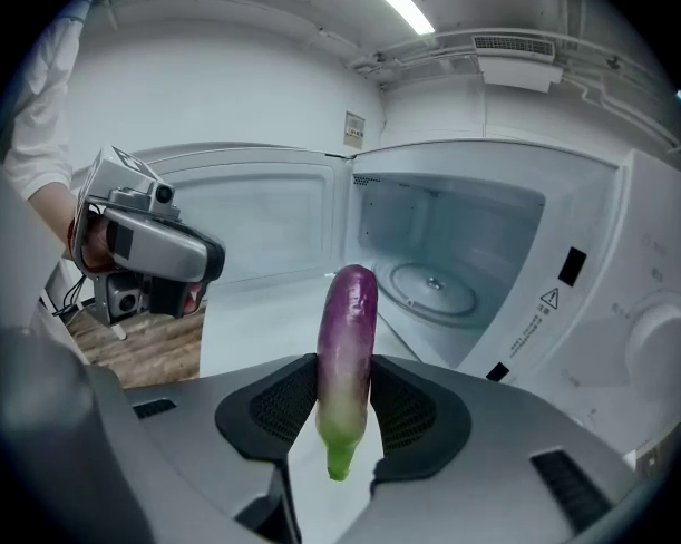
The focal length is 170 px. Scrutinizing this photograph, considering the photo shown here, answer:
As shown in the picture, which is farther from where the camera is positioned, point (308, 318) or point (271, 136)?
point (271, 136)

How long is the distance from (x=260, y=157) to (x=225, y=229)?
130 mm

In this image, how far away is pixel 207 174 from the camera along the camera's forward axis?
0.648ft

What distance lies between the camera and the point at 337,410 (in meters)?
0.094

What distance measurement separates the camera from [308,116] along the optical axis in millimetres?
1748

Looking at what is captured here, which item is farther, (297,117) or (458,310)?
(297,117)

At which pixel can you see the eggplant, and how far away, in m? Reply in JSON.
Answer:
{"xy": [349, 341], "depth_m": 0.107}

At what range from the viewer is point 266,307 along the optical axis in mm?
286

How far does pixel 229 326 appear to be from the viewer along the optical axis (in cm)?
23.9

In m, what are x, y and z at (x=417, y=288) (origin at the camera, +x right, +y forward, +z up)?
(0.137, 0.284, -0.029)

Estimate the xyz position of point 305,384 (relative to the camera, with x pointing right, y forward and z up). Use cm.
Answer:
(-2.2, 9.4, -7.0)

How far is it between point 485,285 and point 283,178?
43.8 cm

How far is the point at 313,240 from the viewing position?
0.330m

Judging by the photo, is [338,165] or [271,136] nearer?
[338,165]

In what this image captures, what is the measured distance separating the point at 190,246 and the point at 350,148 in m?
3.029

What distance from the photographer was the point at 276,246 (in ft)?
1.009

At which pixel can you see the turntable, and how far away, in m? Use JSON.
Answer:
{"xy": [433, 287], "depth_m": 0.291}

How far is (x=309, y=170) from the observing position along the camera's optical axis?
259mm

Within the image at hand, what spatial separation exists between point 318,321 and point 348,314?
0.167 m
